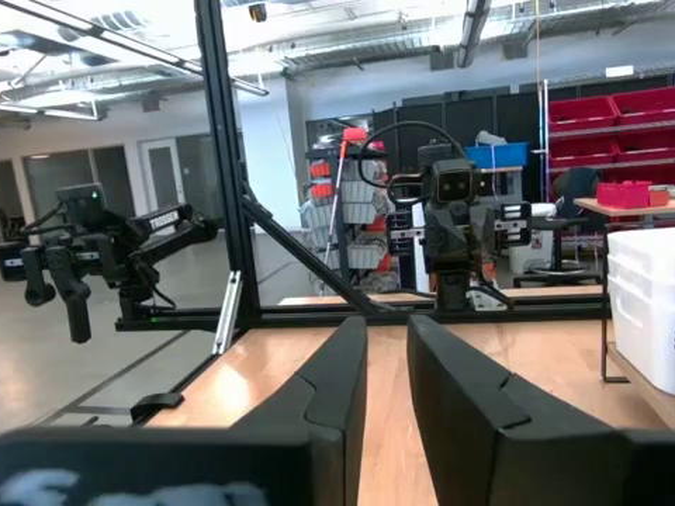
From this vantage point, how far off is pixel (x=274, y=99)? ~482.7 cm
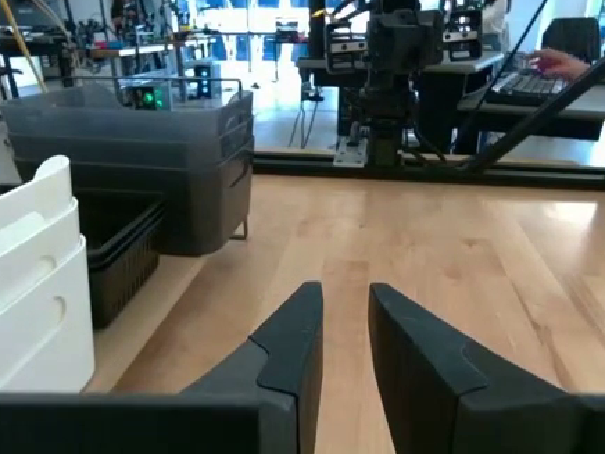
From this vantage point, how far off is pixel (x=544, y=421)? ~4.0 cm
